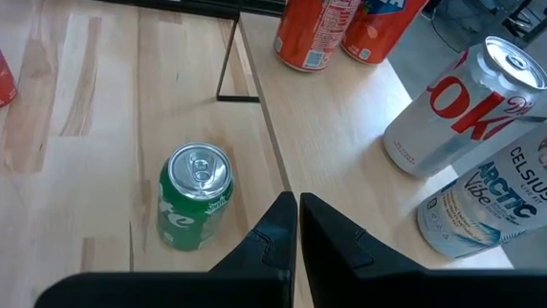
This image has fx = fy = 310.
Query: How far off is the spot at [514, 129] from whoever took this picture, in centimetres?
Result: 238.2 cm
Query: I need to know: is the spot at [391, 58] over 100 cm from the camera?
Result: Yes
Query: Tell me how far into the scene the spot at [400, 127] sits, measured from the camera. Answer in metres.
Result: 0.289 m
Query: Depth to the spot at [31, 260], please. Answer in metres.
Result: 0.288 m
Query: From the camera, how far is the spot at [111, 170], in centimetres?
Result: 36.1 cm
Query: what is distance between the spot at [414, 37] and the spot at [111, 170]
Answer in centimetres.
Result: 302.8 cm
